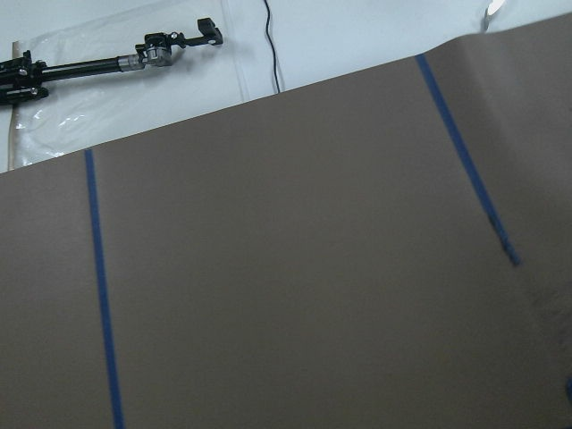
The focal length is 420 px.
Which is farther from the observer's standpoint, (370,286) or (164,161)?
(164,161)

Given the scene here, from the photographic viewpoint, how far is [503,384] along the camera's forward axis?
361 millimetres

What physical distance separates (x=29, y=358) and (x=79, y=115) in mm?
367

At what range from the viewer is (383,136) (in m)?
0.448

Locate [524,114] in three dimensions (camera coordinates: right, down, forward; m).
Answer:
(0.248, -0.106, 0.432)

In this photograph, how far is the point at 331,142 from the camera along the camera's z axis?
455 mm

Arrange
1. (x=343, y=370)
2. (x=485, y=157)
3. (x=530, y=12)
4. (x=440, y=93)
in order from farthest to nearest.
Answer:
(x=530, y=12) → (x=440, y=93) → (x=485, y=157) → (x=343, y=370)

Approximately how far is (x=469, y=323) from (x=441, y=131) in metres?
0.197

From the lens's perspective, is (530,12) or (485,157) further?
(530,12)

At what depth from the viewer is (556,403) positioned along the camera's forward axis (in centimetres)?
35.1

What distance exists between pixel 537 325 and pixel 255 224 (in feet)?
0.923

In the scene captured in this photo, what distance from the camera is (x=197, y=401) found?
0.394 meters

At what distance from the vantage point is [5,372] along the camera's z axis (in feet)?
1.410

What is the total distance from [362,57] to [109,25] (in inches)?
16.44

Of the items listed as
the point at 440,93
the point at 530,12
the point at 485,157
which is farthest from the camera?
the point at 530,12

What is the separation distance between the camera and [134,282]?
438 mm

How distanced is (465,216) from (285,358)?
0.732 ft

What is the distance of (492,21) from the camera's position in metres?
0.588

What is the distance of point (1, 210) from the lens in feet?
1.599

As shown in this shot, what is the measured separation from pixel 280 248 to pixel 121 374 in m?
0.201

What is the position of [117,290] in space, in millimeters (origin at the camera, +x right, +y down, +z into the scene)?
(-178, 78, 438)

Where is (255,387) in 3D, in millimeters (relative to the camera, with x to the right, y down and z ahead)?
(-29, 160, 391)

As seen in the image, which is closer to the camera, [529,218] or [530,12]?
[529,218]
